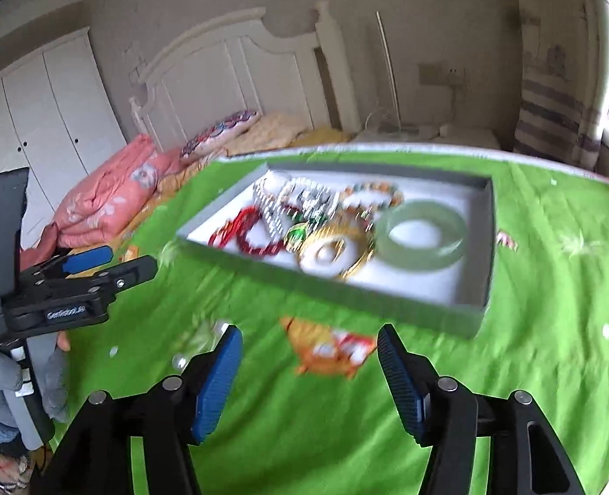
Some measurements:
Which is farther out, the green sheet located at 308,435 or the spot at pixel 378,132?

spot at pixel 378,132

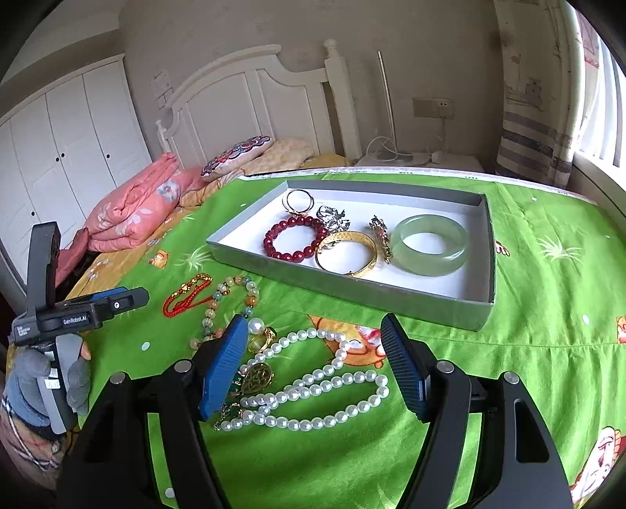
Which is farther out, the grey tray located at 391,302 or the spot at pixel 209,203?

spot at pixel 209,203

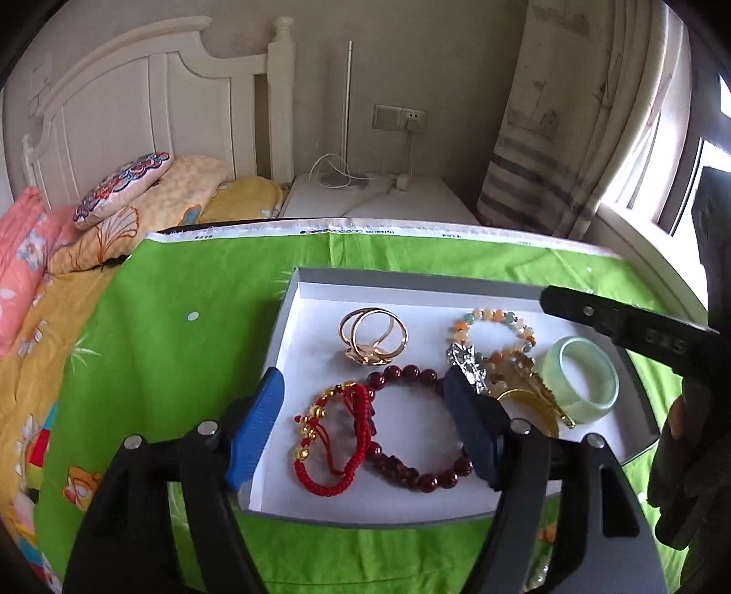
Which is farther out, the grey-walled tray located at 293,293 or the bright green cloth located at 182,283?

bright green cloth

